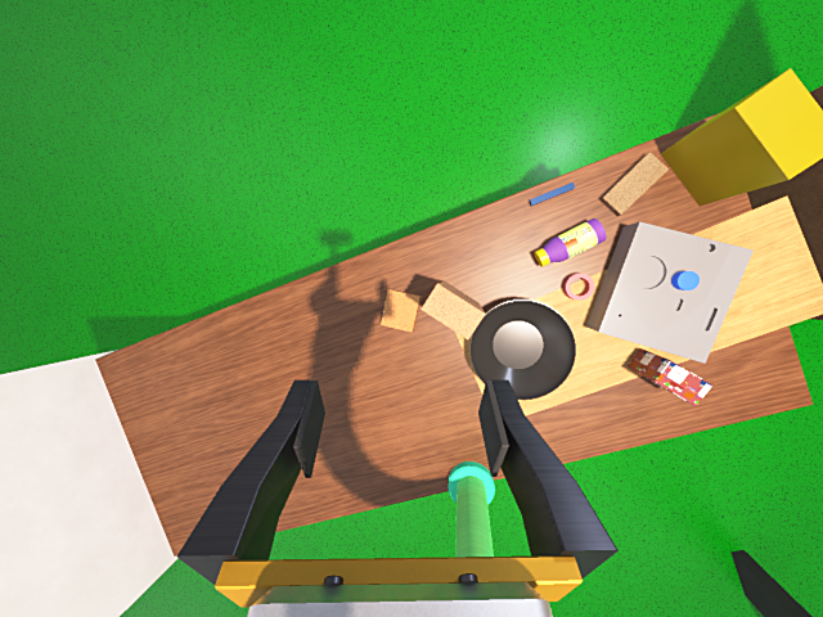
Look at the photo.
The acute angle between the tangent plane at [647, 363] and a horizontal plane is 90 degrees.
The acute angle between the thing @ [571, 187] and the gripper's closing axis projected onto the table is 22 degrees.
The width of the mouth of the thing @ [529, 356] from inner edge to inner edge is 177 mm.
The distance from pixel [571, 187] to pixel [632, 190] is 95 mm.
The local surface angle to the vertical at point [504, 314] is 47 degrees.
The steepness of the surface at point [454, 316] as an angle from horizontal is 0 degrees.
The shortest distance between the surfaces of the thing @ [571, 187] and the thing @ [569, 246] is 61 mm.
